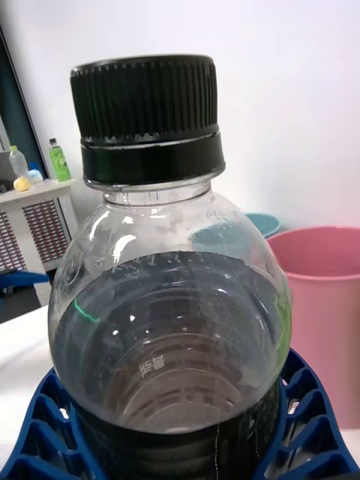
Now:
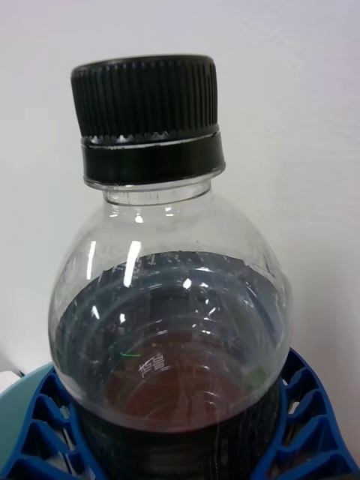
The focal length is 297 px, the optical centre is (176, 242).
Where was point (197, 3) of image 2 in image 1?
out of view
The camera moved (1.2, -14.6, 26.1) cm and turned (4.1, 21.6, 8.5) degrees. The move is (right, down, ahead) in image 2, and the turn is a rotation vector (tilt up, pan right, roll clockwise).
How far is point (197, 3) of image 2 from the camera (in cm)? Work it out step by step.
Match in image 1: out of view, so can't triangulate
Depth by eye ≈ 24.6 cm
